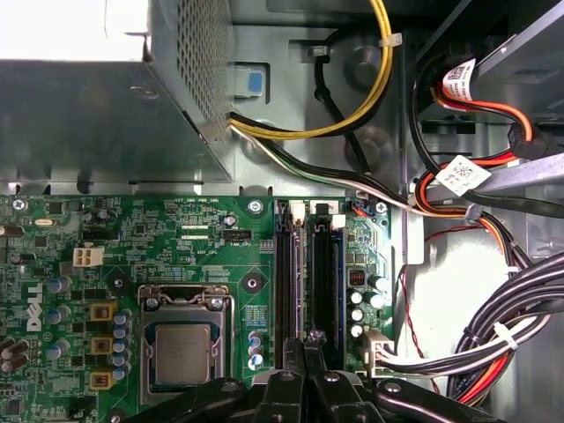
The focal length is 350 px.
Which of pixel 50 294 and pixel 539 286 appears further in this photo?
pixel 50 294

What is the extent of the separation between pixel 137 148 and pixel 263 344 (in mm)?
128

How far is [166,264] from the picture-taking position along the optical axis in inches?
7.80

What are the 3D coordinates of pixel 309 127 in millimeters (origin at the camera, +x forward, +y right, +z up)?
(215, 18, 55)

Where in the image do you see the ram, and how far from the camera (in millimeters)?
[297,274], 196 millimeters

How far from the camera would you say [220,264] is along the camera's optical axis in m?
0.199

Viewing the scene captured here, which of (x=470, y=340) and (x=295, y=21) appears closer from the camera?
(x=470, y=340)

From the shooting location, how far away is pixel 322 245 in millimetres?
190

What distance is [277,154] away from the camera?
0.193 m

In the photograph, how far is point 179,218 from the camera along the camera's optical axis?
20.0 centimetres

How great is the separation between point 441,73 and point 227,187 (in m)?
0.127

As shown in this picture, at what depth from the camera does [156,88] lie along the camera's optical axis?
7.1 centimetres

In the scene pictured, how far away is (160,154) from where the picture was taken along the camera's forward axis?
0.133 metres

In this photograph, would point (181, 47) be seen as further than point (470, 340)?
No

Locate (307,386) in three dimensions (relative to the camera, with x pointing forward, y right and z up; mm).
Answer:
(108, 8, -53)

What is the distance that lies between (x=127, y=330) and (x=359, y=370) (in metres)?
0.129

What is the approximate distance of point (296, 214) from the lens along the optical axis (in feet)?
0.639

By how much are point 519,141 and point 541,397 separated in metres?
0.185
